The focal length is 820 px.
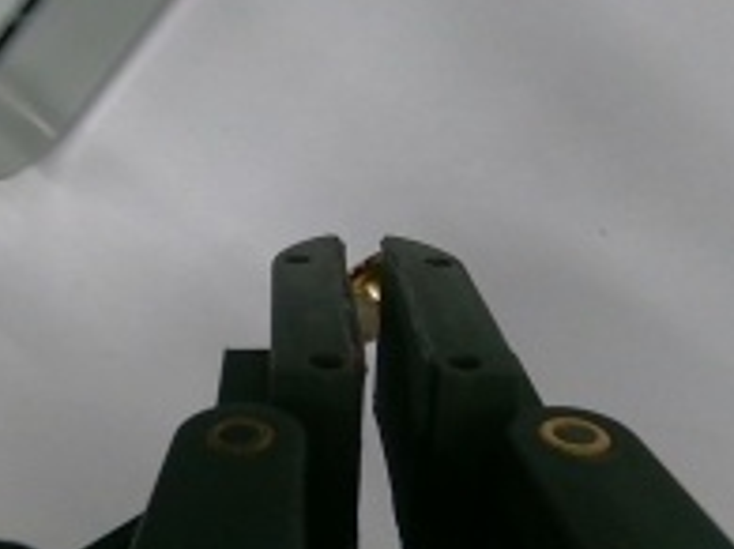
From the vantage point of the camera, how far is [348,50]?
14.1 centimetres

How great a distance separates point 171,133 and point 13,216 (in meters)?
0.03

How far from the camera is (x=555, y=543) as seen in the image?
0.06m

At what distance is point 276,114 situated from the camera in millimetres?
142

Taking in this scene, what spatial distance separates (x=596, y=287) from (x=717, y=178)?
0.03 meters

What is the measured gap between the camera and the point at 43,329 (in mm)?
143

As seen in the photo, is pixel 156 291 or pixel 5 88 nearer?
pixel 5 88

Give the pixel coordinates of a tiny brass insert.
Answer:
[363,280]

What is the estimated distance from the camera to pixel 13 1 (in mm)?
137

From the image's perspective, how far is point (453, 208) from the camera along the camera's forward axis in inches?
5.71

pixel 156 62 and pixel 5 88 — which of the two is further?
pixel 156 62

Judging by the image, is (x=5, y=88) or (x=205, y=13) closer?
(x=5, y=88)

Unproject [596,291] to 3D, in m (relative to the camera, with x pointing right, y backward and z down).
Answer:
(0.040, -0.148, 0.003)

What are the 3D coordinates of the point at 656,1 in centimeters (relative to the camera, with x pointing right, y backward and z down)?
(4.9, -14.4, -4.6)

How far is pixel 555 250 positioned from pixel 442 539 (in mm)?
79

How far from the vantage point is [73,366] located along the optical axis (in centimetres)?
14.4

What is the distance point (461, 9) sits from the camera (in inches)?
5.58
